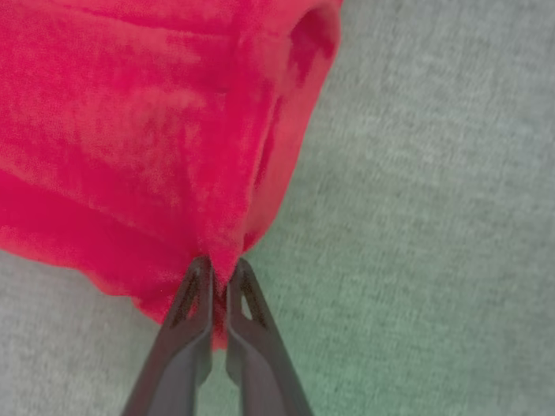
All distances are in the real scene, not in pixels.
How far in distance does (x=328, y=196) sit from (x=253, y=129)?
0.092ft

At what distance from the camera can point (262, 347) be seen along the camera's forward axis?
70mm

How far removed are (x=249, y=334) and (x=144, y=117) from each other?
0.056 metres

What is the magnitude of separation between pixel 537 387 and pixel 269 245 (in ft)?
0.287

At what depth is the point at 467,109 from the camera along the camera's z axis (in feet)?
0.366

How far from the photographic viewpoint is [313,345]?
109 millimetres

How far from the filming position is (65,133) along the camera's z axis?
0.089 meters

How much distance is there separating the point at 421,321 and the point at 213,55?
89 millimetres

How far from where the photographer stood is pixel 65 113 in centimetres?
8.9

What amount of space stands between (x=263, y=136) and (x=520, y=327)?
0.091 meters

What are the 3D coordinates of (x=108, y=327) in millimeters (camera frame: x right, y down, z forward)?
(-44, 32, 98)

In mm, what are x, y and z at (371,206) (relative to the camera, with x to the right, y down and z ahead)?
(24, -1, 109)

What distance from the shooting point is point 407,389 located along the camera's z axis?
0.115 meters

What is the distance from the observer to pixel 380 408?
11.4cm

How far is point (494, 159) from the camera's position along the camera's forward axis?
0.373ft

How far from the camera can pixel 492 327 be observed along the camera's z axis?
118 mm

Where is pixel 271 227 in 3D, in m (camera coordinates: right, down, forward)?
(-0.002, 0.005, 0.104)

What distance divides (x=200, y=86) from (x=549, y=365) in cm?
12.4
